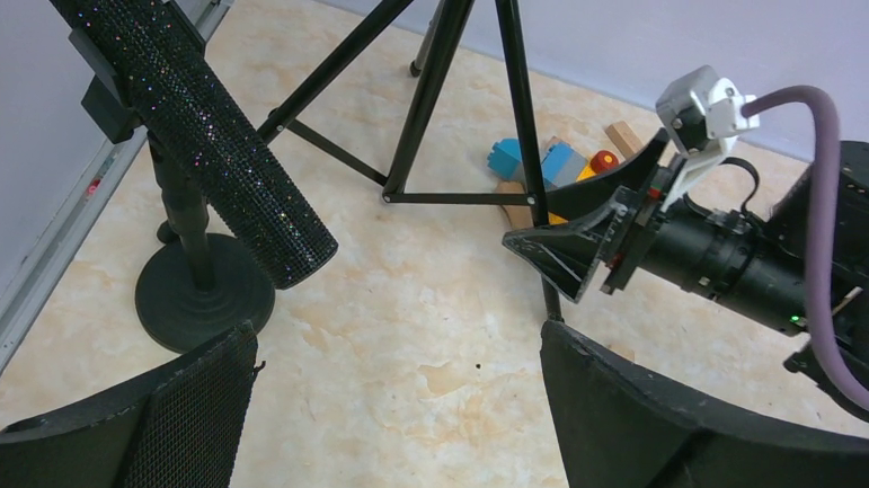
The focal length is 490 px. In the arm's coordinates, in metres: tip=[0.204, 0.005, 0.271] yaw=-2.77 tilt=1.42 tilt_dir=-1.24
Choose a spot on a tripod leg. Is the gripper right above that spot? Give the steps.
Tripod leg: pixel (375, 23)
Going straight down, the gripper lands at: (322, 469)
Error right in the picture ≈ -0.005 m (measured in the arm's xy plane; from this camera angle, the point appears right of the landing spot)
Error up in the picture ≈ 0.223 m
Picture right, in the arm's axes = (cos(yaw), sin(yaw)) = (cos(-2.77), sin(-2.77)) = (-0.932, -0.363)
Picture up, in the arm's axes = (-sin(yaw), cos(yaw)) = (0.363, -0.932)
Move = error right × picture right + error up × picture up = -0.005 × (-0.932, -0.363) + 0.223 × (0.363, -0.932) = (0.086, -0.206) m
Target = tip + move = (0.204, 0.005) + (0.086, -0.206) = (0.290, -0.201) m
Distance to move = √(0.086² + (-0.206)²) = 0.223 m
Lined up (within 0.02 m)? 0.223 ≥ 0.02, so no
